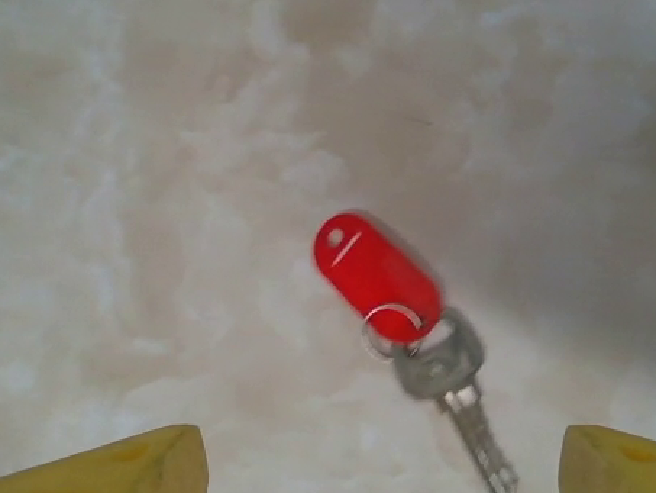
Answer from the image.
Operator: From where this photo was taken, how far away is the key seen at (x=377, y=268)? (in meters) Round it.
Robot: 0.17
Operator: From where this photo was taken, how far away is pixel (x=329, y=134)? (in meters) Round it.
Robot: 0.19
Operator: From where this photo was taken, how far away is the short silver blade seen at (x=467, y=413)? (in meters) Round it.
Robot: 0.16
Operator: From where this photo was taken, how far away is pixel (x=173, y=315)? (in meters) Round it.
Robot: 0.21
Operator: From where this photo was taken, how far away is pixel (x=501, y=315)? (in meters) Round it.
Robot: 0.16
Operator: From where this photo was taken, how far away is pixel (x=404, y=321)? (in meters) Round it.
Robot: 0.16
